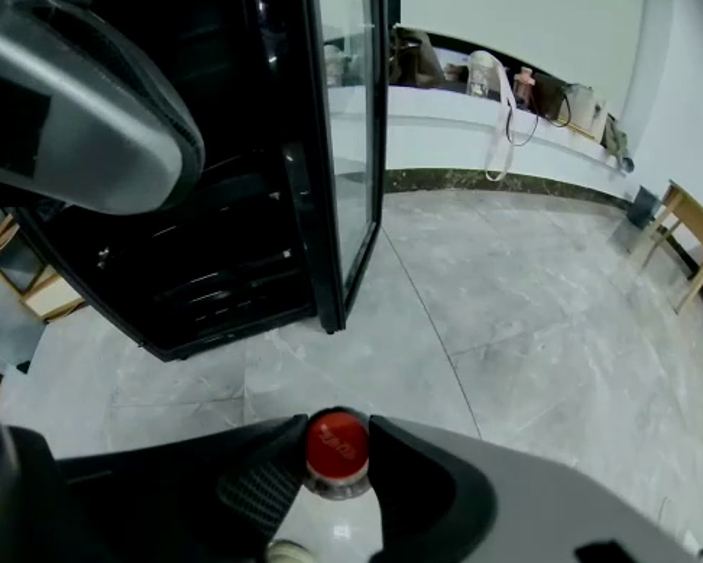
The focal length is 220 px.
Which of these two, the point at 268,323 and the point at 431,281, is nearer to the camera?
the point at 268,323

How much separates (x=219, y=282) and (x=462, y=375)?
483 millimetres

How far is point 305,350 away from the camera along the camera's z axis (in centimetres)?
41.4

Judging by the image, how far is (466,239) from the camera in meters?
0.665

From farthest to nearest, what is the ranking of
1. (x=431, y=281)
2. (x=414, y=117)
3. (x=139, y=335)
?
(x=414, y=117), (x=431, y=281), (x=139, y=335)

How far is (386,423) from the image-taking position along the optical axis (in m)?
0.088

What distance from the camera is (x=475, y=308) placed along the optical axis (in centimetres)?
47.7

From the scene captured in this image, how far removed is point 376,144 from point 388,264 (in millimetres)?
299

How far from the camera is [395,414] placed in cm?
32.5

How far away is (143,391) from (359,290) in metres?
0.565

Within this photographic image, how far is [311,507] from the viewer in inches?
8.74

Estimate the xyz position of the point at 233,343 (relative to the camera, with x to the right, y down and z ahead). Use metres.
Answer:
(-0.257, 0.132, 0.423)

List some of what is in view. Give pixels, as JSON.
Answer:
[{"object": "red cap", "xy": [337, 447]}]

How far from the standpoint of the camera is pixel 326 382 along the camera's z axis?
0.368 meters

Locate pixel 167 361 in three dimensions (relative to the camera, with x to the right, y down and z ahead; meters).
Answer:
(-0.394, 0.160, 0.355)

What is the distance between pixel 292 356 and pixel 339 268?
0.718 ft

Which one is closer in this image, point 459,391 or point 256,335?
point 459,391

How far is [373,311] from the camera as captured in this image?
1.564ft
